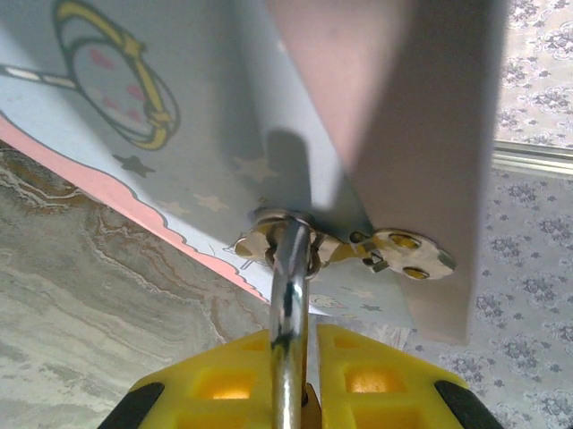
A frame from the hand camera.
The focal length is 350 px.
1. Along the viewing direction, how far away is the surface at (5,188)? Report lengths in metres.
0.089m
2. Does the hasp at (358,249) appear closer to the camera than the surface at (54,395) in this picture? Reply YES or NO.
YES
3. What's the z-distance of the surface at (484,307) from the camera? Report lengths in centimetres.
61.5cm
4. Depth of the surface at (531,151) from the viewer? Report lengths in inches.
26.4in
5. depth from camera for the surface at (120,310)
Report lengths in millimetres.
125mm
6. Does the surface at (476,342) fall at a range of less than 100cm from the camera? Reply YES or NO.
YES
